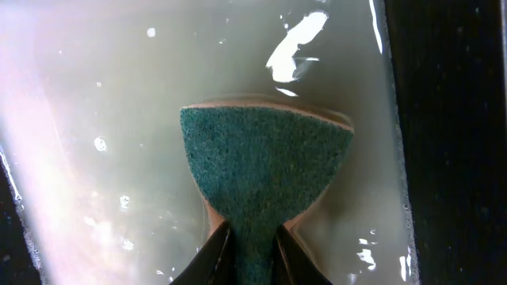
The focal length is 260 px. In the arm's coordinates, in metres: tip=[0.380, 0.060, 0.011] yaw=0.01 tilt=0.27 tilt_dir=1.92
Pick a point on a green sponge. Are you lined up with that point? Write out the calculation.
Green sponge: pixel (266, 149)
Going straight down, the gripper lands at: (250, 235)
Offset right in the picture ≈ 0.005 m
Offset up in the picture ≈ 0.034 m
Picture right, in the arm's axes = (cos(yaw), sin(yaw)) = (cos(0.01), sin(0.01)) = (1.000, 0.010)
Picture up, in the arm's axes = (-sin(yaw), cos(yaw)) = (-0.010, 1.000)
Move = offset right × picture right + offset up × picture up = 0.005 × (1.000, 0.010) + 0.034 × (-0.010, 1.000) = (0.005, 0.034) m
Target = tip + move = (0.380, 0.060) + (0.005, 0.034) = (0.385, 0.094) m
Length of the move = √(0.005² + 0.034²) = 0.034 m
Lined up (within 0.02 m)? 0.034 ≥ 0.02, so no
